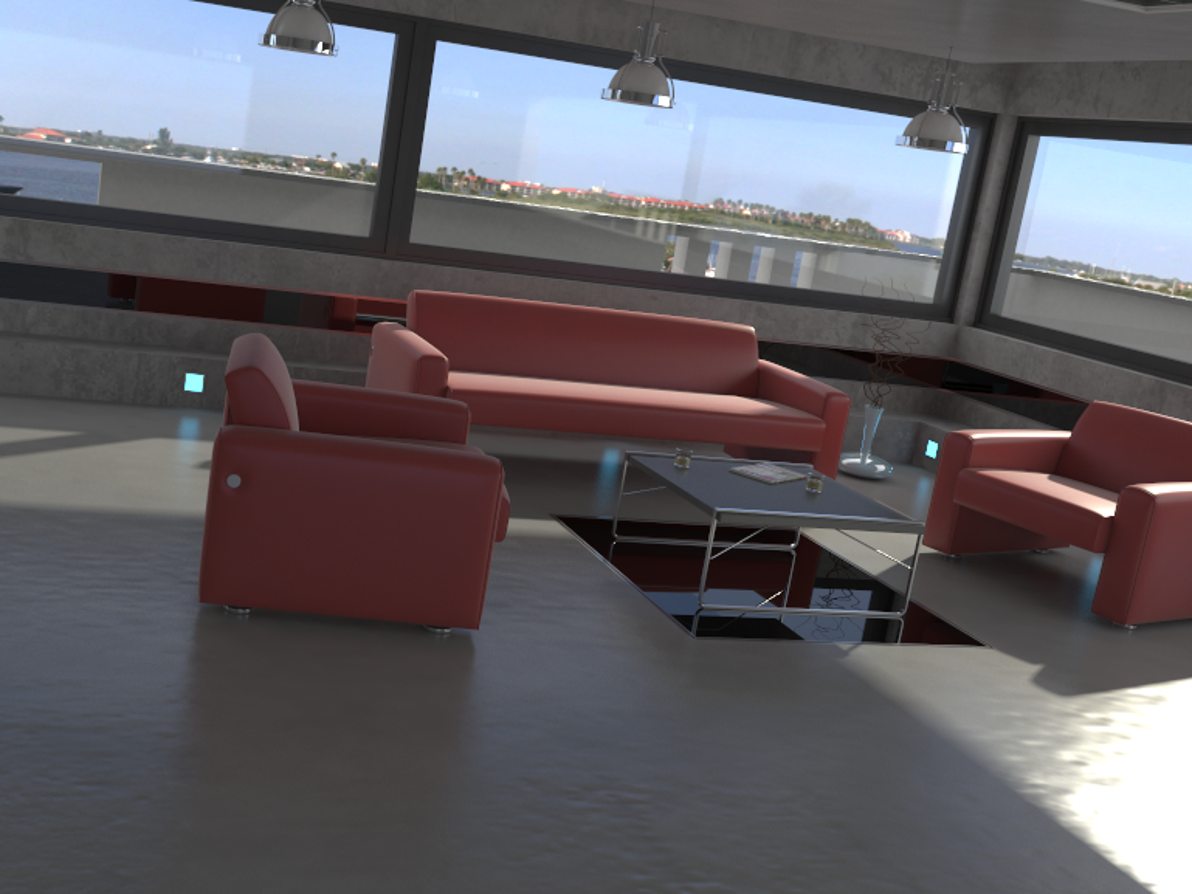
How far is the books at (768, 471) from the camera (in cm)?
654.2
